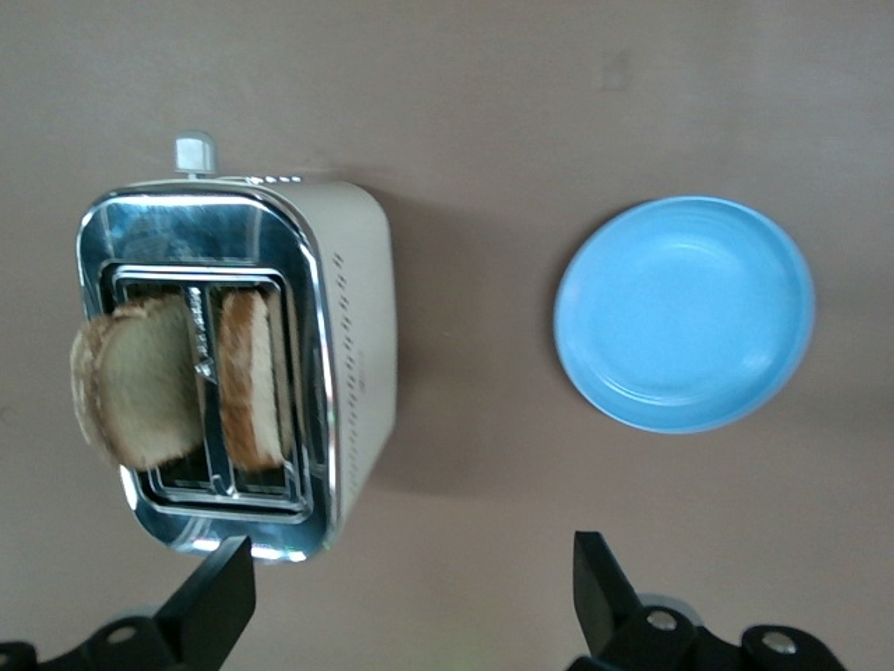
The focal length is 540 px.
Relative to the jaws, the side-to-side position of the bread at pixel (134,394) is 0.17 m to the left.
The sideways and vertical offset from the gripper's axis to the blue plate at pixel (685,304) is 0.21 m to the right and 0.07 m up.
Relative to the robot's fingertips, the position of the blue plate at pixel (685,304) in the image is higher.
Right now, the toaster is 0.19 m from the gripper tips.
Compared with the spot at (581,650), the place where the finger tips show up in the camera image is higher.
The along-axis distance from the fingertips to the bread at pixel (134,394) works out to 0.15 m.
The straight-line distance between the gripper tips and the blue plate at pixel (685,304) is 0.37 m.
